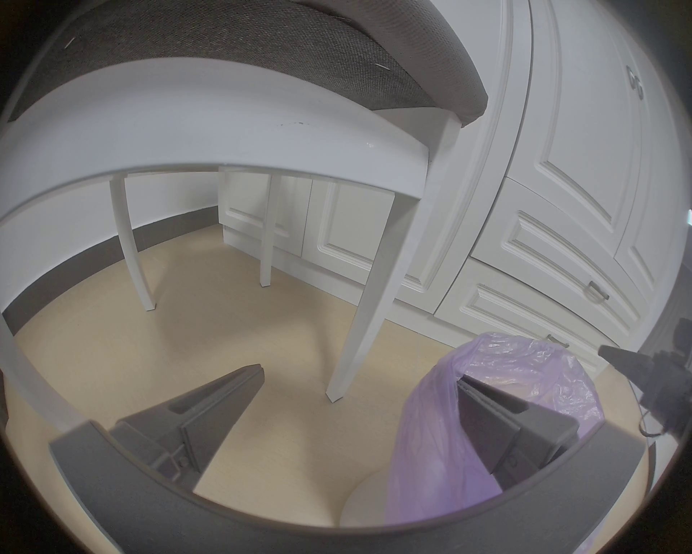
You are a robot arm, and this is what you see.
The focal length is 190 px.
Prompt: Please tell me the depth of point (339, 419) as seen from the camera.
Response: 28.0cm

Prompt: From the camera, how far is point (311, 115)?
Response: 6.0cm

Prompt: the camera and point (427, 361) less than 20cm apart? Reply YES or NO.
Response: NO

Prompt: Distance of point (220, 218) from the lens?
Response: 60.4cm

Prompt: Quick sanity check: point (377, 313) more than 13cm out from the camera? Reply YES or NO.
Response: YES

